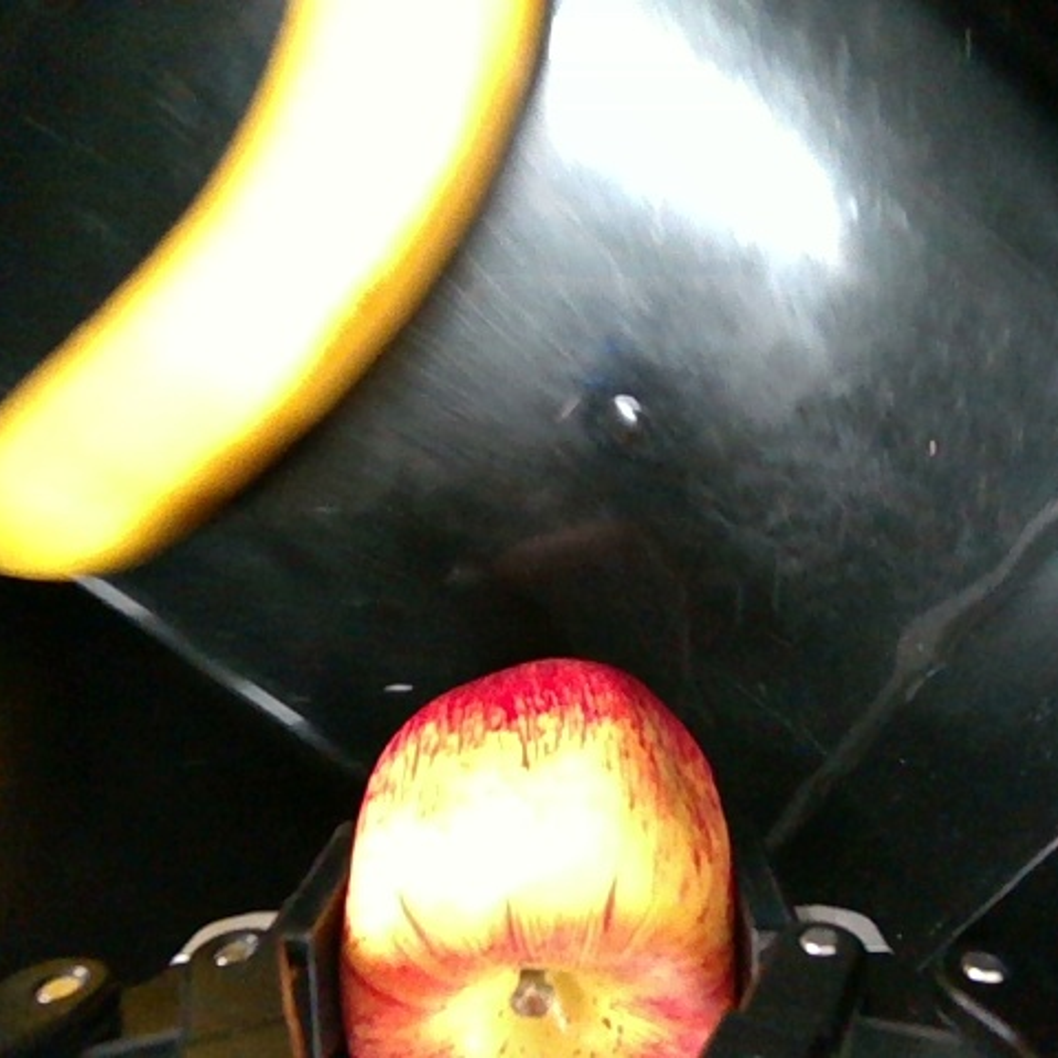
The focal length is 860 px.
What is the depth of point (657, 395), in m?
0.188
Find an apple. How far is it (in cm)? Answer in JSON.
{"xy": [541, 904], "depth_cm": 12.2}
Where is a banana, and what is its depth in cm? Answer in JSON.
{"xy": [340, 199], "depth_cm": 14.4}
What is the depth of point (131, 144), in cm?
17.7
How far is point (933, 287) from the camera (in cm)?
18.0
